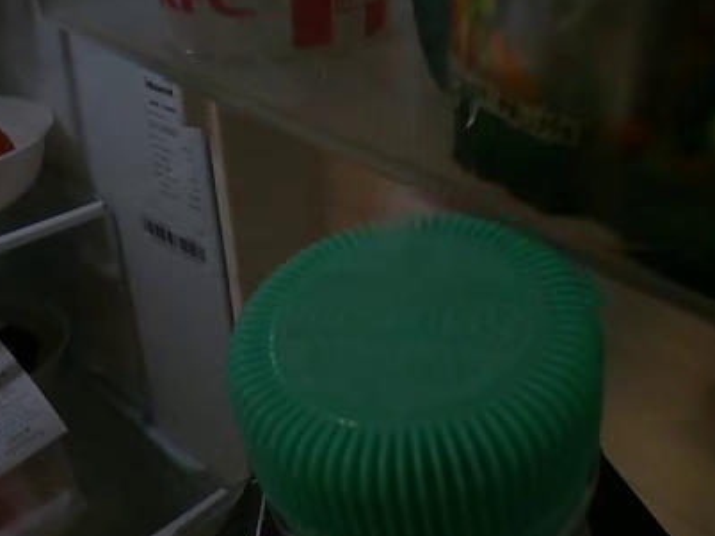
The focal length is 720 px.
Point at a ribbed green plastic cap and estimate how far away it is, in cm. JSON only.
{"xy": [418, 358], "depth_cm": 6.0}
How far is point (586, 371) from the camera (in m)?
0.061
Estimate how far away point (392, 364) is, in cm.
6.0
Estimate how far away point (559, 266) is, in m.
0.069
